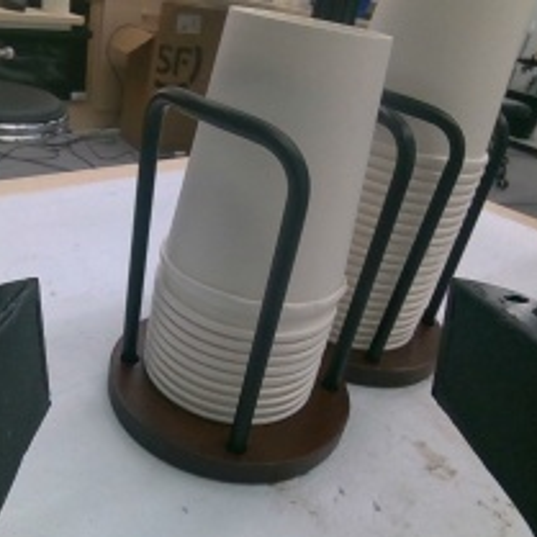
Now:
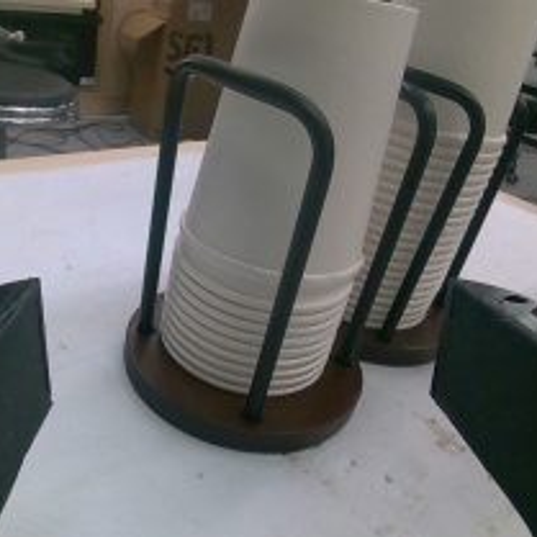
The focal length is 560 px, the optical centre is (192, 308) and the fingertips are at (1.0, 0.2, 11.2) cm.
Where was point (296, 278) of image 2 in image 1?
[277, 306]
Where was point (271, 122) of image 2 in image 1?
[246, 152]
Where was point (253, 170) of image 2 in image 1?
[230, 201]
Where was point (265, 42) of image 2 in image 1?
[239, 75]
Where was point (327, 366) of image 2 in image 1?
[312, 392]
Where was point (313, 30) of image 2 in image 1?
[286, 62]
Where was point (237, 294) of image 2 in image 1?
[218, 324]
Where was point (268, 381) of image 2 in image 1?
[252, 409]
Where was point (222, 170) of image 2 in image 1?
[200, 200]
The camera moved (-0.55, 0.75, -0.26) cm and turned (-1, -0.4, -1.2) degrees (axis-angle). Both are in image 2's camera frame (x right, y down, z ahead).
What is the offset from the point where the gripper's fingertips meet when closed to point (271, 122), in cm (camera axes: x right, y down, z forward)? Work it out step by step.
Same point in image 1: (246, 152)
Lens distortion: small
Corrected for the turn = (246, 152) rotated by (1, 0.4, 1.2) degrees = (254, 143)
Parallax in y = 143 − 122 = 21 px
Pixels from centre = 143 − 308 = -165 px
Depth = (focal length × move down − pixels from centre × move ahead) / parallax = (560 × 0.75 − (-165) × (-0.26)) / 21 = (420 − 42.9) / 21 = 377.1 / 21 = 18.0 cm
Right of the camera = (x − centre x) × depth / focal length = (271 − 192) × 18.0 / 560 = 2.5 cm
Down from the camera = (y − centre y) × depth / focal length = (122 − 308) × 18.0 / 560 = -6.0 cm
Offset = (right, down, depth) − fingertips = (2.5, -6.0, 18.0) − (1.0, 0.2, 11.2) = (1.5, -6.2, 6.8) cm
Between the fingers? no
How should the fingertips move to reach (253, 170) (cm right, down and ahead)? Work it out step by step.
Same point in image 1: (230, 201)
Lens distortion: small
Corrected for the turn = (230, 201) rotated by (1, 0.4, 1.2) degrees = (236, 192)
Parallax in y = 192 − 170 = 22 px
Pixels from centre = 192 − 308 = -116 px
Depth = (focal length × move down − pixels from centre × move ahead) / parallax = (560 × 0.75 − (-116) × (-0.26)) / 22 = (420 − 30.16) / 22 = 389.84 / 22 = 17.7 cm
Right of the camera = (x − centre x) × depth / focal length = (253 − 192) × 17.7 / 560 = 1.9 cm
Down from the camera = (y − centre y) × depth / focal length = (170 − 308) × 17.7 / 560 = -4.4 cm
Offset = (right, down, depth) − fingertips = (1.9, -4.4, 17.7) − (1.0, 0.2, 11.2) = (0.9, -4.6, 6.5) cm
Between the fingers? no
